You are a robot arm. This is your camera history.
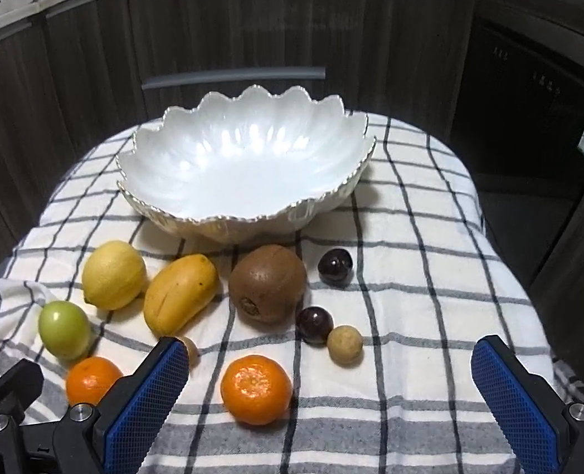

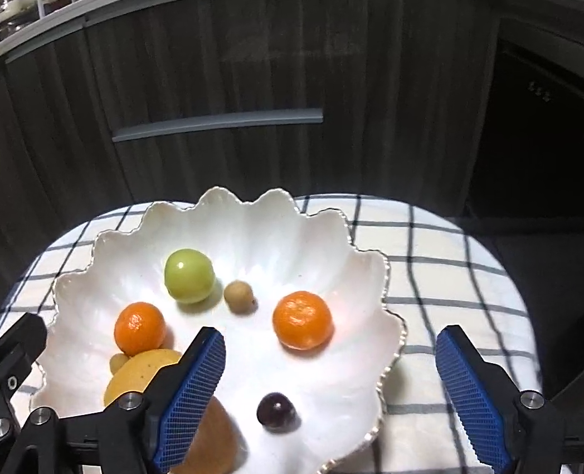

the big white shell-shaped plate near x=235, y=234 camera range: 332mm
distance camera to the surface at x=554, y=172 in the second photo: 458mm
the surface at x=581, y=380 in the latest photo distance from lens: 363mm
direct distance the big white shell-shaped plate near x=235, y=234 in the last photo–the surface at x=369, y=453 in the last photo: 228mm
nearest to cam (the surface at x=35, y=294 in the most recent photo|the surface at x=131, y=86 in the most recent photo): The surface at x=35, y=294 in the most recent photo
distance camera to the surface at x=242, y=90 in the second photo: 766mm
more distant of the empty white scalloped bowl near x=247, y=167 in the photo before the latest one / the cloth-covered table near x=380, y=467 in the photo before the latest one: The empty white scalloped bowl
